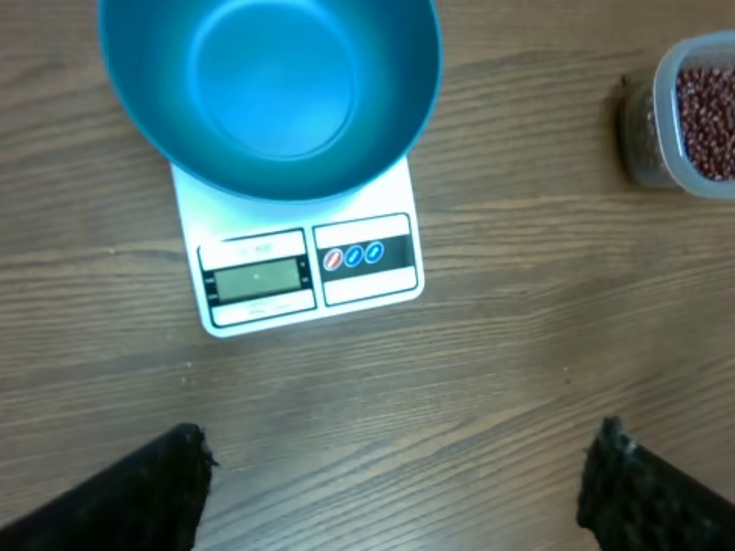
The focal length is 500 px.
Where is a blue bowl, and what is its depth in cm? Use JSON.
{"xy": [277, 91], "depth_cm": 30.6}
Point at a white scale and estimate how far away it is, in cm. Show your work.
Position in the image: (296, 262)
Endpoints: (187, 254), (416, 212)
Span in pixels = sqrt((416 - 187)^2 + (254 - 212)^2) = 233 px
True span ≈ 15.2 cm
Distance from the camera = focal length * true span / span in pixels = 500 * 15.2 / 233 = 32.6 cm
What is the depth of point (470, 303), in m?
0.38
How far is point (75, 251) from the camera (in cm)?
31.0
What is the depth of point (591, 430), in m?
0.41
